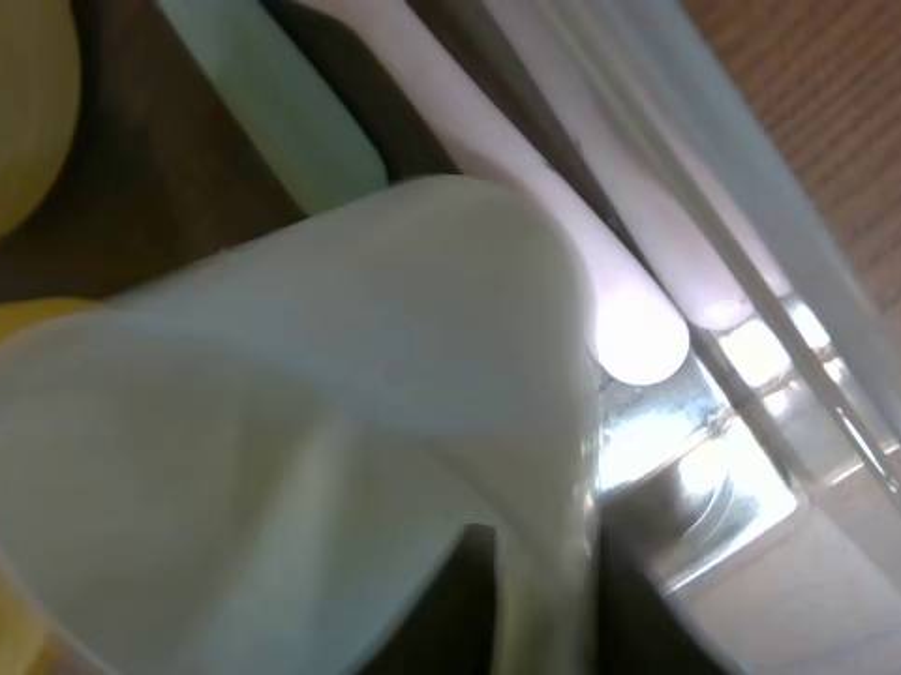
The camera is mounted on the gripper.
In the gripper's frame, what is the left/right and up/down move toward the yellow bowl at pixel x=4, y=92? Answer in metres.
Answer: left: 0.093, up: 0.064
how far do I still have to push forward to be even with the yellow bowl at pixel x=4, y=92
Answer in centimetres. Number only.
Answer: 4.6
